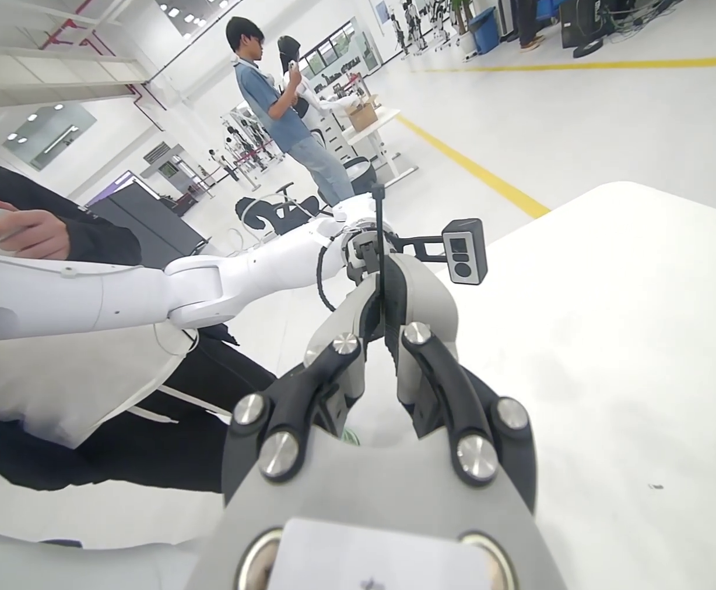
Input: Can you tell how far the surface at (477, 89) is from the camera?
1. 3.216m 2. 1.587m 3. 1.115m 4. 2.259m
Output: 1
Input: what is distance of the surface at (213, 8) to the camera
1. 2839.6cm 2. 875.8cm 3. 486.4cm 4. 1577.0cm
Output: 3
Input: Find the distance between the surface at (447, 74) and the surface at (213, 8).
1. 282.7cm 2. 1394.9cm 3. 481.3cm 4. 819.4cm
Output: 3
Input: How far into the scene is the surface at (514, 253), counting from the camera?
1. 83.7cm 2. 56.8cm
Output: 2
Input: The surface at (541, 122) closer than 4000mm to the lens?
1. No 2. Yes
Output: 2
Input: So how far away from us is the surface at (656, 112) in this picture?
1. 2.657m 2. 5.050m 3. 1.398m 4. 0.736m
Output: 3
